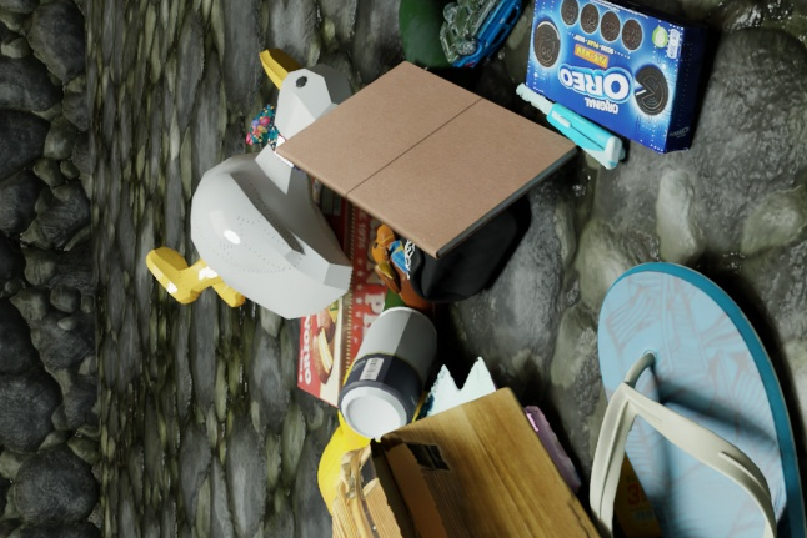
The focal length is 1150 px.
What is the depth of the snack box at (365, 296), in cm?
118.7
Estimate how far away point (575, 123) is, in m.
0.847
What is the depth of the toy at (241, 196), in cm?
111.3
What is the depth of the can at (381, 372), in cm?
99.3
